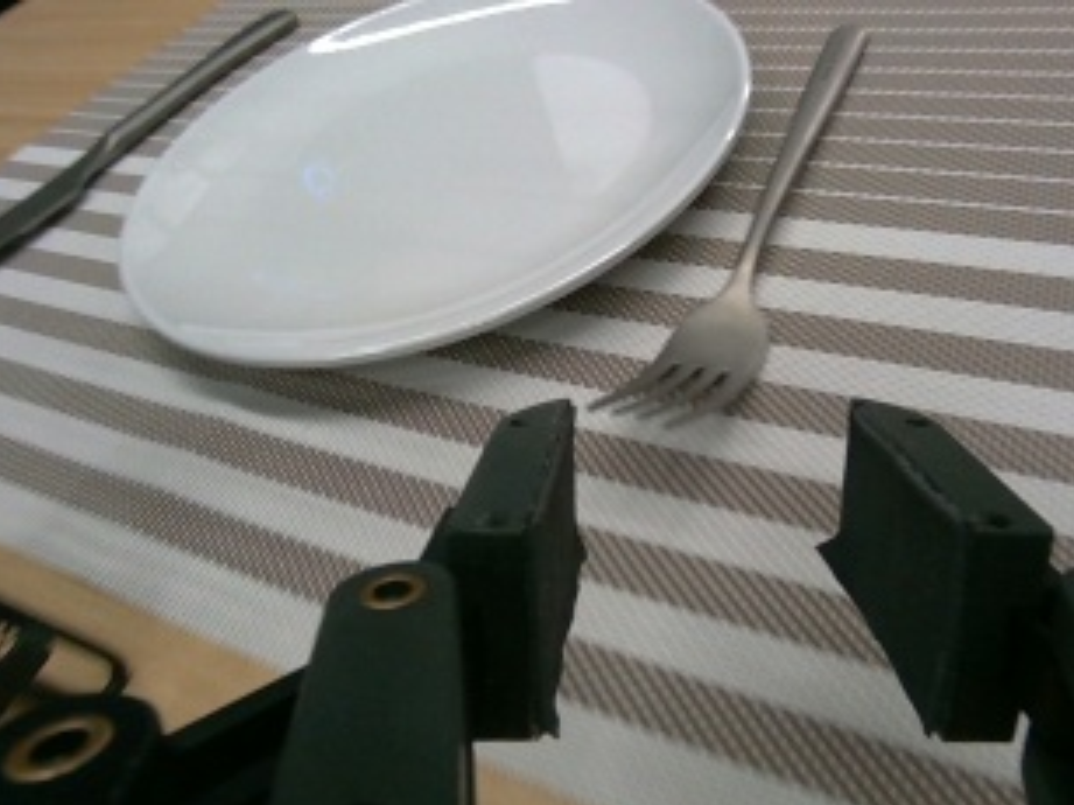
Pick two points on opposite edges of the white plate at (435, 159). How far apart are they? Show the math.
Physical span ≈ 19.5 cm
Opposite edges: (119, 274), (750, 64)
Apparent span = sqrt((750 - 119)^2 + (274 - 64)^2) = 665 px
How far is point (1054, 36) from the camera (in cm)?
23.3
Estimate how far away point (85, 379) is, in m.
0.222
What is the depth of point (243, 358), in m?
0.183
